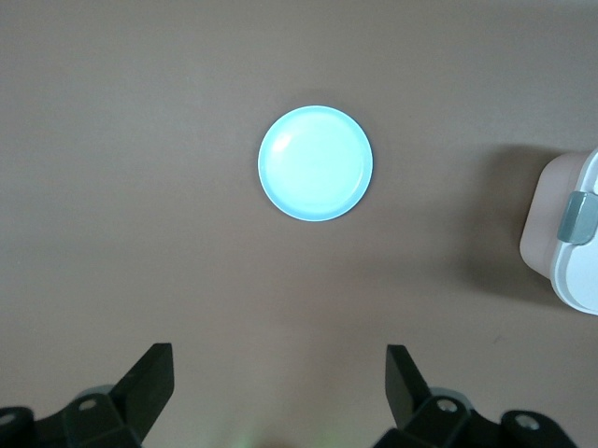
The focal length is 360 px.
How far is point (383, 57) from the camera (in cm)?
57.0
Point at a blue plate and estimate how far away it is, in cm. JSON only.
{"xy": [314, 161], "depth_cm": 59.5}
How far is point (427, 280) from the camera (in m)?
0.629
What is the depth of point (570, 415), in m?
0.660
